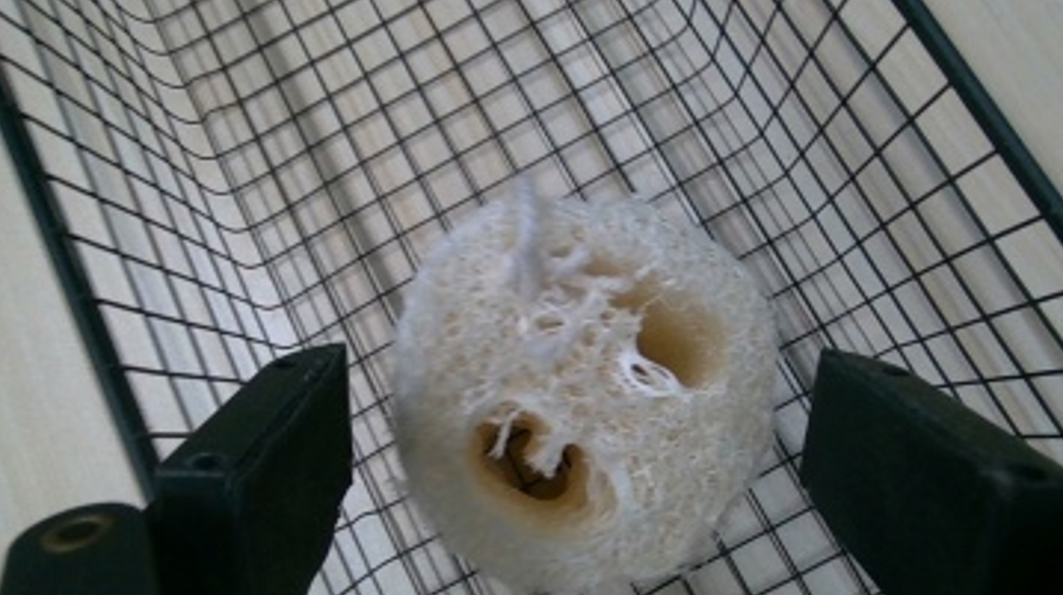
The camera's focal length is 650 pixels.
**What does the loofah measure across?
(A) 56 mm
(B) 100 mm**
(A)

